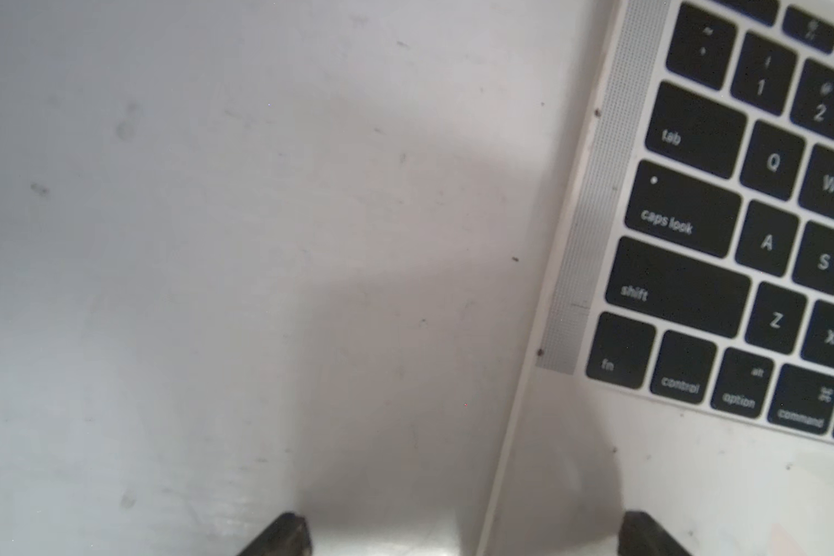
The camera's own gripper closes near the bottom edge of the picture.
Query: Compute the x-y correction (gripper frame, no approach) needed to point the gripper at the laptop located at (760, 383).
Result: Right: 8.4 cm; up: 2.4 cm
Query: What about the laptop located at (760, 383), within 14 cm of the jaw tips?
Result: Yes
